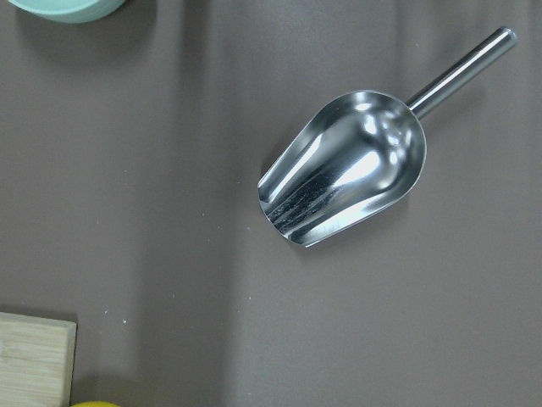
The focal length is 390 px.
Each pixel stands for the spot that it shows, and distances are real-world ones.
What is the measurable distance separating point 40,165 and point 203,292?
0.639 feet

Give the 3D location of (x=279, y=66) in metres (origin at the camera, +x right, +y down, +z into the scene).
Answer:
(0.006, -0.125, 0.361)

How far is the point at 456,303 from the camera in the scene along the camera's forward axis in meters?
0.351

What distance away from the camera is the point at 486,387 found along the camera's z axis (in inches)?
13.73

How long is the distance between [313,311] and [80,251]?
223 mm

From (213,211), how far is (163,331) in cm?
12.1

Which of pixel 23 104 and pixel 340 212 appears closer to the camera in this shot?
pixel 340 212

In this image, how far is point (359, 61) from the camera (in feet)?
1.175

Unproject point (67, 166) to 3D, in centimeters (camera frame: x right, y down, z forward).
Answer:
(-19.2, -3.3, 36.7)

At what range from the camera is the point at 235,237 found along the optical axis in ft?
1.181

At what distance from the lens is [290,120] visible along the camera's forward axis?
36.0 cm

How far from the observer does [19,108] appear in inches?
14.57

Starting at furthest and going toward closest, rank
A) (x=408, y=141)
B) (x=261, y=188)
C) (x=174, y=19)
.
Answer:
1. (x=174, y=19)
2. (x=261, y=188)
3. (x=408, y=141)

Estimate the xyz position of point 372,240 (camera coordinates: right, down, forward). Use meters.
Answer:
(0.091, 0.035, 0.355)

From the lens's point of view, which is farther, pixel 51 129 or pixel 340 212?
pixel 51 129

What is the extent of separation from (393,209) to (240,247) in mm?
143

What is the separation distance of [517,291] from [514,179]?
0.328 ft

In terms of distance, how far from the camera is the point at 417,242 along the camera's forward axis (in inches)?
13.90

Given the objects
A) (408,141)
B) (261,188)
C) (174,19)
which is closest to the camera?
(408,141)

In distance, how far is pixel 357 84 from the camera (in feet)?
1.174

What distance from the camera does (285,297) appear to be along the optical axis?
357 millimetres

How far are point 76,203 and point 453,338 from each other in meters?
0.366

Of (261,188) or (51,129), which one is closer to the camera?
(261,188)
